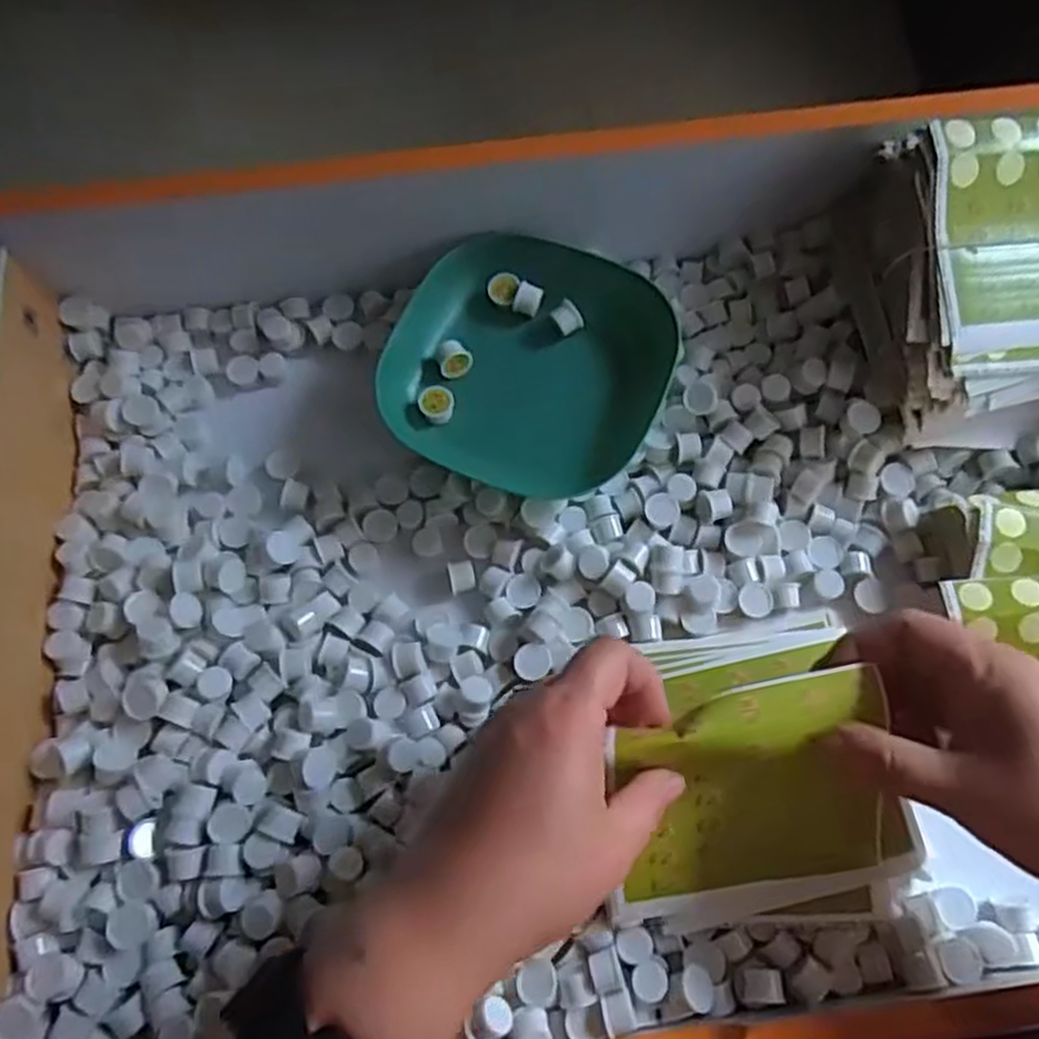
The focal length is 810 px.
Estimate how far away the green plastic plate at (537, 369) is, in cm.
41.5
